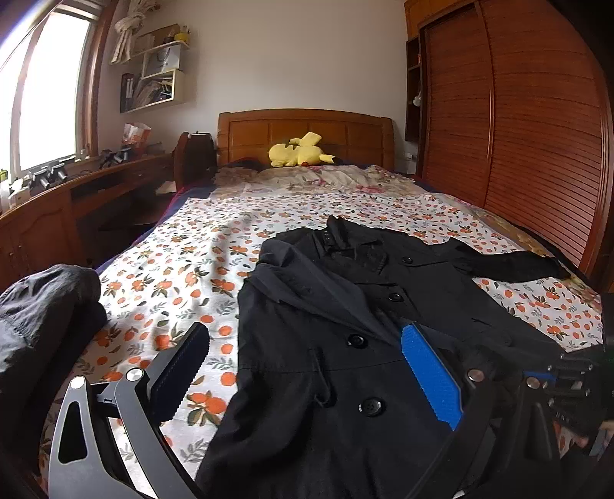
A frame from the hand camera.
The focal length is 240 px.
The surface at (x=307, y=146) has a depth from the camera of 164 centimetres.
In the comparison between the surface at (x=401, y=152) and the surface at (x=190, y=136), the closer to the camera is the surface at (x=190, y=136).
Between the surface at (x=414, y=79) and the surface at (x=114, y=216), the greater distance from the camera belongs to the surface at (x=414, y=79).
